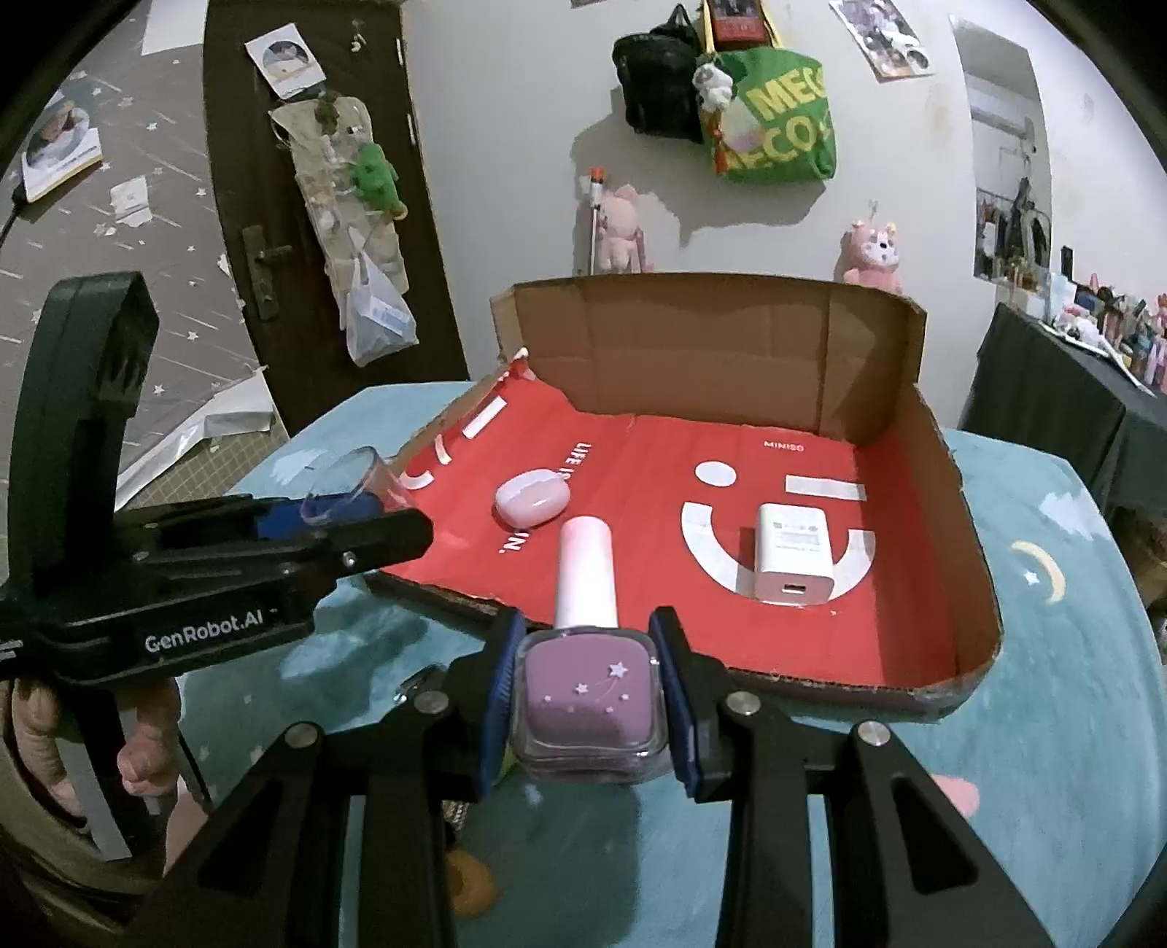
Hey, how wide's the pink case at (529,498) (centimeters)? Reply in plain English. Edge to edge, the pink case at (529,498) spans 5.5 centimeters.
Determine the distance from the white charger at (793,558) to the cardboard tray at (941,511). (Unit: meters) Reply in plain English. The distance separating the white charger at (793,558) and the cardboard tray at (941,511) is roughly 0.101 meters.
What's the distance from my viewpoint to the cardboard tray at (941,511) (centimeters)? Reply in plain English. The cardboard tray at (941,511) sits 20.1 centimeters from the camera.
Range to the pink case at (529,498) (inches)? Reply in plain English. The pink case at (529,498) appears at a camera distance of 12.1 inches.
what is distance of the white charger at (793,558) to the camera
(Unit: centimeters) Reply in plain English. The z-distance from the camera to the white charger at (793,558) is 22.8 centimeters.
